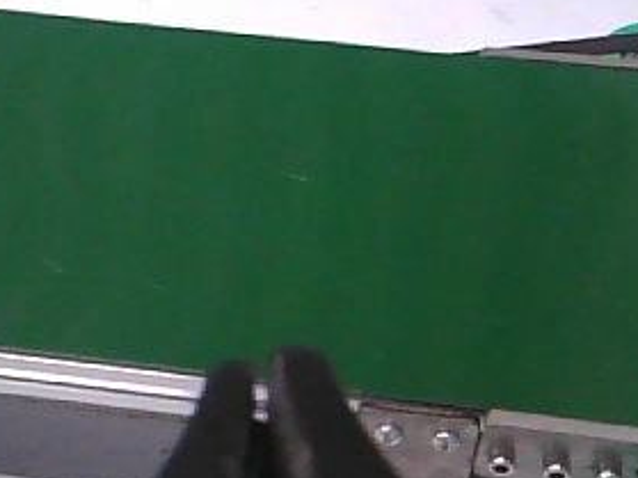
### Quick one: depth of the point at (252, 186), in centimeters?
Roughly 36.4 centimeters from the viewpoint.

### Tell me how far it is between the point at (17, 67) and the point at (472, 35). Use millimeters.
~226 millimeters

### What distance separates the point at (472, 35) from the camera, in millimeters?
About 526 millimeters.

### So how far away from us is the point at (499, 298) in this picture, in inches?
13.4 inches from the camera.

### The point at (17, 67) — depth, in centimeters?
Looks like 39.3 centimeters.

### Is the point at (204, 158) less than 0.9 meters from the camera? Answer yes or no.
Yes

